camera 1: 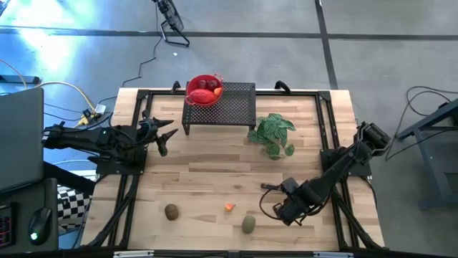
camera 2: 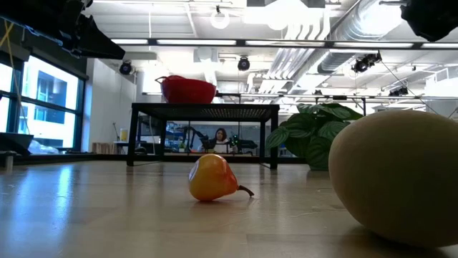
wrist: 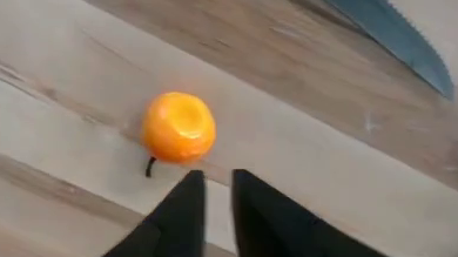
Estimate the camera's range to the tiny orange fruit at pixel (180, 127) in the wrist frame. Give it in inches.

Somewhere near 6.2in.

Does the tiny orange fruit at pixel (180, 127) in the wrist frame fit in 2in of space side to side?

Yes

